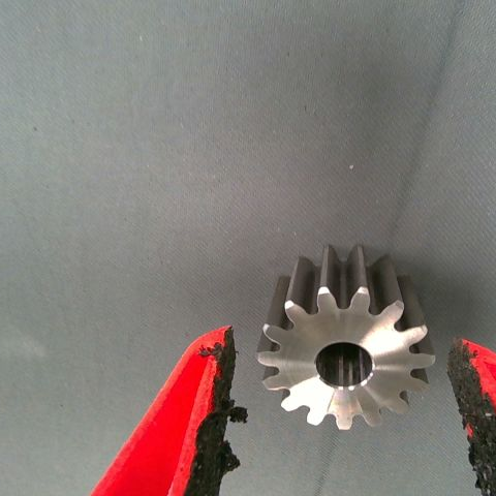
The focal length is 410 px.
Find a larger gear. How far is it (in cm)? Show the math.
Position in the image: (343, 352)
Edge pixels: (269, 314), (430, 364)
Size in pixels = sqrt((430 - 269)^2 + (364 - 314)^2) = 169 px
Real size ≈ 4.3 cm
Depth = focal length * real size / size in pixels = 410 * 4.3 / 169 = 10.4 cm
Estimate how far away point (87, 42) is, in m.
0.114
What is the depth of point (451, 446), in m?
0.166
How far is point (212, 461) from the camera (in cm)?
6.8
